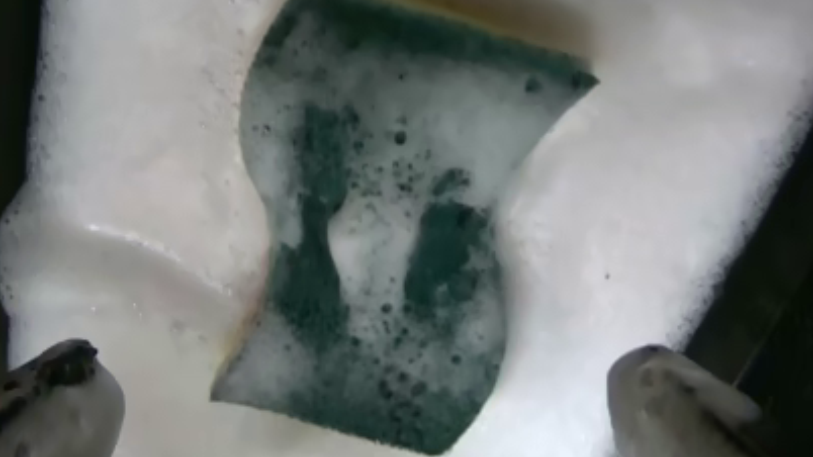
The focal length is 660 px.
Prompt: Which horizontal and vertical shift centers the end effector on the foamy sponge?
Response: Right by 0.01 m, then up by 0.02 m

